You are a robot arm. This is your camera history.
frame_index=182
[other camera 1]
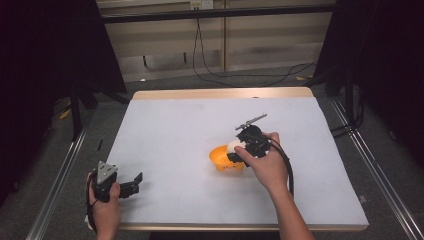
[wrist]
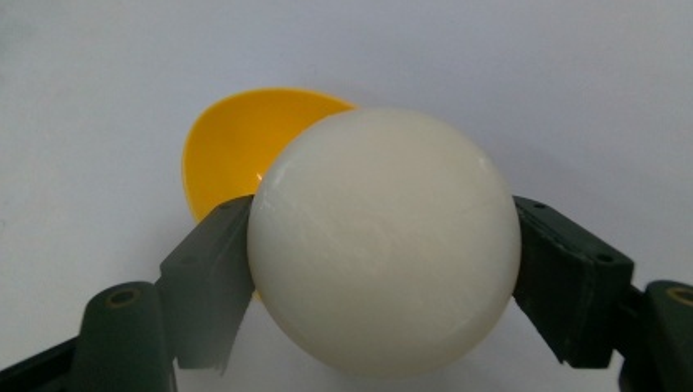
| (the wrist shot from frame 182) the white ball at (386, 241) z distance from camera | 0.074 meters |
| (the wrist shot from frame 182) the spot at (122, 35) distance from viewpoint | 0.232 meters |
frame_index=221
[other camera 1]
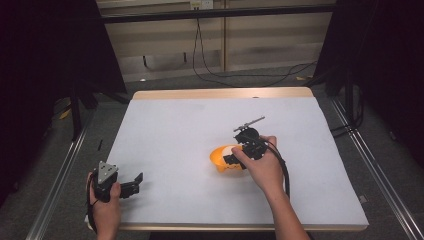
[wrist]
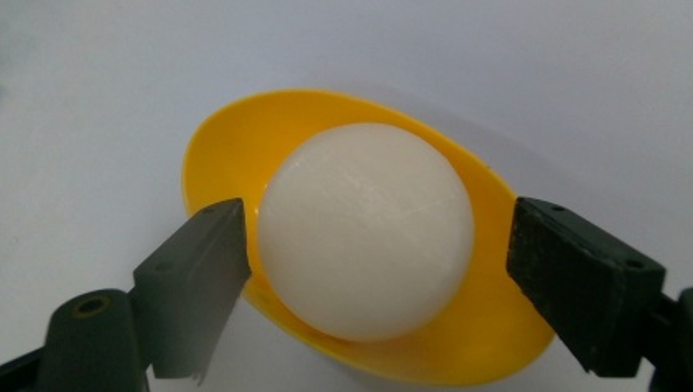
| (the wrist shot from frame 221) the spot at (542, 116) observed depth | 0.168 meters |
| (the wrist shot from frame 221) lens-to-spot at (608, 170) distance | 0.156 meters |
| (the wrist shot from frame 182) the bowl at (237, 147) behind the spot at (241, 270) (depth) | 0.071 meters |
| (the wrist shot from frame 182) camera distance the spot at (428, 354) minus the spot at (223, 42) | -0.147 meters |
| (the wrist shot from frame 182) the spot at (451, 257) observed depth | 0.074 meters |
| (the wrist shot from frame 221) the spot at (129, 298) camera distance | 0.064 meters |
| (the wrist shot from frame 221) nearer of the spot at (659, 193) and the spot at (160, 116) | The spot at (659, 193) |
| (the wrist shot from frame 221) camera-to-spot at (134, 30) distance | 0.227 meters |
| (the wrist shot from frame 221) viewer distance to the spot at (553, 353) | 0.140 meters |
